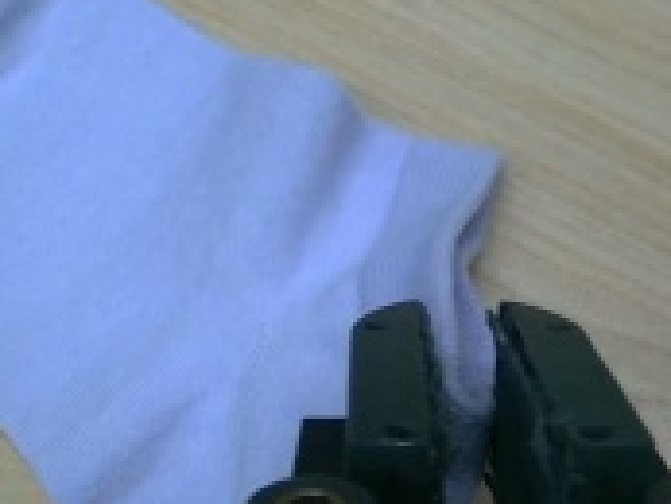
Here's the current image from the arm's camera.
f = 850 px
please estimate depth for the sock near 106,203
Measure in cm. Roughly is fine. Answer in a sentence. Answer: From the viewpoint of this photo, the sock near 106,203 is 16 centimetres away.
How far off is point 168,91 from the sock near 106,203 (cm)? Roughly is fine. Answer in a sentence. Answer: The distance of the sock near 106,203 from point 168,91 is about 3 centimetres.
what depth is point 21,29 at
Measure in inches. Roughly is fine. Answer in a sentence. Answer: In this image, the depth of point 21,29 is roughly 7 inches.
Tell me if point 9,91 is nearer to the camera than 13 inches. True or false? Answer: True
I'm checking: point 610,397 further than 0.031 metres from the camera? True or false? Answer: True
